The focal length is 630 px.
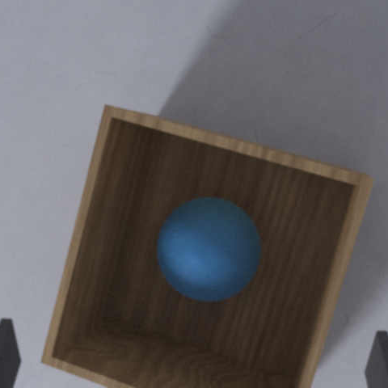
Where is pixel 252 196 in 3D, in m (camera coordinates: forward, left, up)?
(0.255, -0.024, -0.001)

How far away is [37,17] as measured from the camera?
0.904ft

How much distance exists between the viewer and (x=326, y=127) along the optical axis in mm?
250

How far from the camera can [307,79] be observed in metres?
0.251

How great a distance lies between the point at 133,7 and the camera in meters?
0.265

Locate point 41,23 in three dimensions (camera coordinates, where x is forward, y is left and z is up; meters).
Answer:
(0.275, 0.067, 0.075)

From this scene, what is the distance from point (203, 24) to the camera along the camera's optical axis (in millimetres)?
259

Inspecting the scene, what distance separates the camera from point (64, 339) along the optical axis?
8.84 inches

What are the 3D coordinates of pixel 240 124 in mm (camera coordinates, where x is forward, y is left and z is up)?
(258, -19, 29)

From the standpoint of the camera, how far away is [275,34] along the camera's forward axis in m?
0.252

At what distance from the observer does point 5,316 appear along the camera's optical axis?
11.33 inches

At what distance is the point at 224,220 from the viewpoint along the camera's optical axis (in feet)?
0.739

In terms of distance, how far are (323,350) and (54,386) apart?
0.122m

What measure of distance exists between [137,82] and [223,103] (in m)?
0.038
